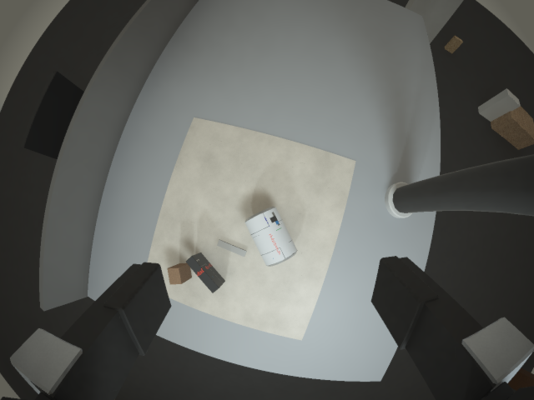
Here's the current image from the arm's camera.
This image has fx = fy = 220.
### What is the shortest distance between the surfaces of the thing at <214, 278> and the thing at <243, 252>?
Roughly 43 millimeters

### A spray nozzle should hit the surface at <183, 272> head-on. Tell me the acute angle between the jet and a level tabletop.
Roughly 2°

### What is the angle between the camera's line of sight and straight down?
Roughly 6°

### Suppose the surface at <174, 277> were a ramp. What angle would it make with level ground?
Roughly 1°

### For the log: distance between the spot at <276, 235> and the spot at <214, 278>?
Roughly 165 millimeters

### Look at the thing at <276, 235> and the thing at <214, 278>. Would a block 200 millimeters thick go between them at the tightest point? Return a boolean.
False

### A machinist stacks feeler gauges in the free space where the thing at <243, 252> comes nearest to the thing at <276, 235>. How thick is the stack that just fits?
Roughly 35 millimeters

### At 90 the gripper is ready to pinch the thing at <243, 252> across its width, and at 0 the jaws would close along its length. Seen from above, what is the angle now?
Roughly 23°

